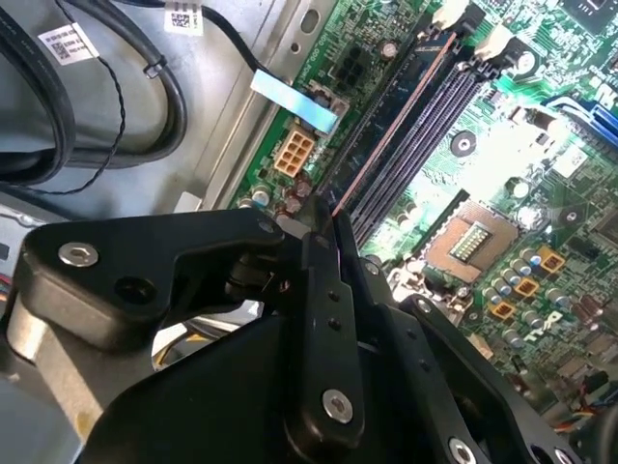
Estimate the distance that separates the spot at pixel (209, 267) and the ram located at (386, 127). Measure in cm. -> 10.0 centimetres
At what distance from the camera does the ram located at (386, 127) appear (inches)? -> 6.2 inches
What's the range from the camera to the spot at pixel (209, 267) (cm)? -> 9.4 centimetres
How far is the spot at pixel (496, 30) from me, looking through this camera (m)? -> 0.135 metres
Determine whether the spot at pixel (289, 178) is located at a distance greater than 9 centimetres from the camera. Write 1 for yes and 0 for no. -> 1
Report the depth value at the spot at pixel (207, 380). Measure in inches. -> 2.6 inches
